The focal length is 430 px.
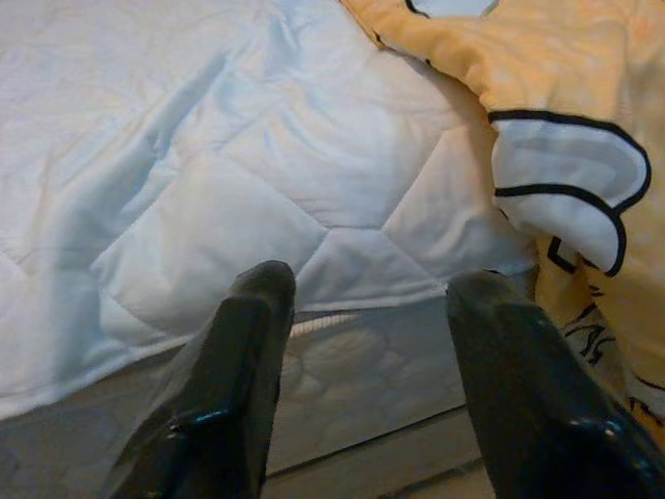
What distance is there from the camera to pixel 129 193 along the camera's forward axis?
0.889 feet

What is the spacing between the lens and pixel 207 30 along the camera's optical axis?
1.379 ft

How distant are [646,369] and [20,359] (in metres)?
0.456

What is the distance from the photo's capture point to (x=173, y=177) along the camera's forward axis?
0.276 metres

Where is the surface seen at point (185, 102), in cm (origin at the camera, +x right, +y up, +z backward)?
(-11.9, 11.5, -32.4)

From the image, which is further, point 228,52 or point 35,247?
point 228,52

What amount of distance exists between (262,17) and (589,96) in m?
0.325

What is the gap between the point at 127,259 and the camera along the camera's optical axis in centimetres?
25.1

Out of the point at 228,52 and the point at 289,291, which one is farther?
the point at 228,52

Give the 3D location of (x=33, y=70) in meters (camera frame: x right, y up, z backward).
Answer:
(-0.292, 0.173, -0.399)

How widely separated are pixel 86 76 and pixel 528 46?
1.198 ft

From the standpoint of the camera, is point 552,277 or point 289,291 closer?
point 289,291

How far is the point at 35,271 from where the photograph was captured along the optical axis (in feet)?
0.780

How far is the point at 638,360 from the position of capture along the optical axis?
1.174ft

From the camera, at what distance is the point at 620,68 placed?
0.263 m

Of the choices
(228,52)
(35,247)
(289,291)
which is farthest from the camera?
(228,52)

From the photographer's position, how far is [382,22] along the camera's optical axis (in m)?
0.358

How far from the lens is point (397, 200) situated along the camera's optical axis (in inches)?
10.84

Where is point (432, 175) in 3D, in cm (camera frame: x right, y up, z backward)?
(6.1, 5.0, -27.7)

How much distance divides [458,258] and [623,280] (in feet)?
0.352

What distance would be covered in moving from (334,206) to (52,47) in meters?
0.393

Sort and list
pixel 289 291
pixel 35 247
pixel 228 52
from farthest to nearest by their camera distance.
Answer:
pixel 228 52 > pixel 35 247 > pixel 289 291

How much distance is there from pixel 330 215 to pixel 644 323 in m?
0.250
